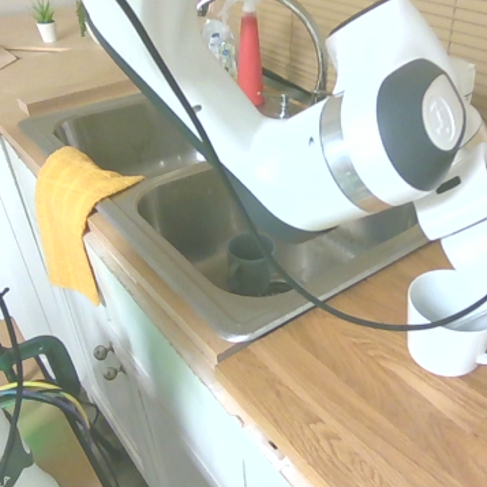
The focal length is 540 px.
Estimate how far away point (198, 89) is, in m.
0.371
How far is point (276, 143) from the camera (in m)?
0.408
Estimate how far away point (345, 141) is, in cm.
36.0
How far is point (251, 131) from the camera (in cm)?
41.5
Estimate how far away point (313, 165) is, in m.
0.381
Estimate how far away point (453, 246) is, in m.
0.429
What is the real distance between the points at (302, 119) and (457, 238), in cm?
15.6
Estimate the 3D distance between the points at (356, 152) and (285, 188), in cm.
6.8
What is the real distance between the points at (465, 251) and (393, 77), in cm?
15.2
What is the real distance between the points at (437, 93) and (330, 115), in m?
0.074
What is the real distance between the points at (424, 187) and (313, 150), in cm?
8.2
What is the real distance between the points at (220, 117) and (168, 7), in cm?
9.6
